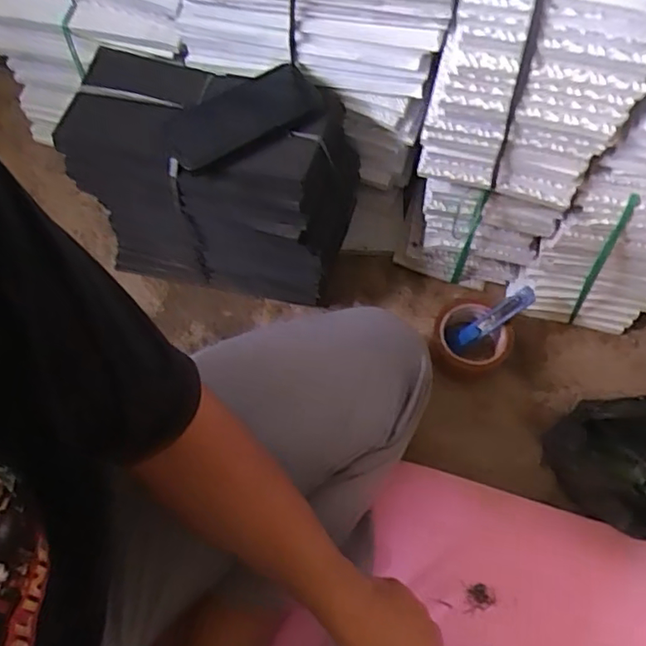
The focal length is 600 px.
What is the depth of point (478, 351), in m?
0.750
